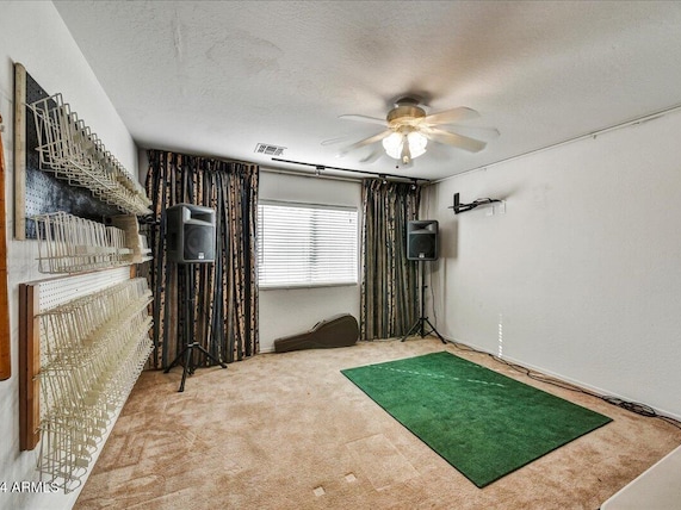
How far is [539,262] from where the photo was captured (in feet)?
10.8

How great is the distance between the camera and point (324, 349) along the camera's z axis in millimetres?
4157

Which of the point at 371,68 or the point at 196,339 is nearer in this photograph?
the point at 371,68

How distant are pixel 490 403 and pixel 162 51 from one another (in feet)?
11.0

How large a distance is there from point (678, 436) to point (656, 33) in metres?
2.51

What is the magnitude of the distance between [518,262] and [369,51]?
287 cm

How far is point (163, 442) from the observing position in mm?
2141

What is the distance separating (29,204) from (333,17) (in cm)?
146

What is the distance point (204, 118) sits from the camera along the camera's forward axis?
2622mm

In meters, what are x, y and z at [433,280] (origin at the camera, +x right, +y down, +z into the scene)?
(1.45, 0.40, 4.82)

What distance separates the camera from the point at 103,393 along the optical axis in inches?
53.2

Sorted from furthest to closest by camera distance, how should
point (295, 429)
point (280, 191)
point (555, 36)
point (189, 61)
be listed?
point (280, 191) → point (295, 429) → point (189, 61) → point (555, 36)

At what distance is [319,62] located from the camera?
1.81 m

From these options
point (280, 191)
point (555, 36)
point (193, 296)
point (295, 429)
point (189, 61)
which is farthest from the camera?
point (280, 191)

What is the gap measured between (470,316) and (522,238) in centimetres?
126

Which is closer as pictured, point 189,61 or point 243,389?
point 189,61

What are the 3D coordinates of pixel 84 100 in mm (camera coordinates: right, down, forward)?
(-1416, -856, 1821)

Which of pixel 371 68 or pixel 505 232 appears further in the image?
pixel 505 232

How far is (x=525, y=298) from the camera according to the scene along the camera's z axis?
11.2ft

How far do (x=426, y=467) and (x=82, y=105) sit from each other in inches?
111

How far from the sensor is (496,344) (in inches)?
149

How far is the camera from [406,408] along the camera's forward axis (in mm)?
2550

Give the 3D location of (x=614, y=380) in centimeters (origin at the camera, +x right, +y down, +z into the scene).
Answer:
(239, 110, 264)
